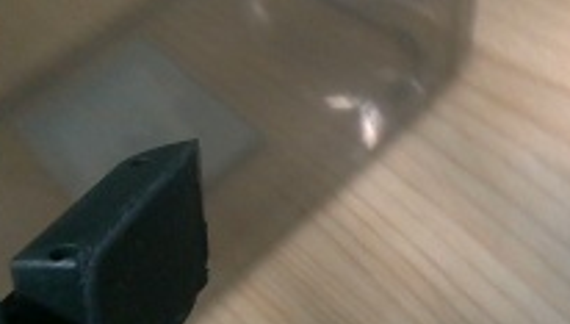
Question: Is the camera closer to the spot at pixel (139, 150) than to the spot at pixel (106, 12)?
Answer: Yes

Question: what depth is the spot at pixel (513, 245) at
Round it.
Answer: 6 inches

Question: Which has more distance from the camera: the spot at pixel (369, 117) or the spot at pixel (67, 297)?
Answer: The spot at pixel (369, 117)

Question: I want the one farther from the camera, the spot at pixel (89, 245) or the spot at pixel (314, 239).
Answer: The spot at pixel (314, 239)

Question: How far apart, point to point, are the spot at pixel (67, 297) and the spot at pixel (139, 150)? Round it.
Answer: 5 inches

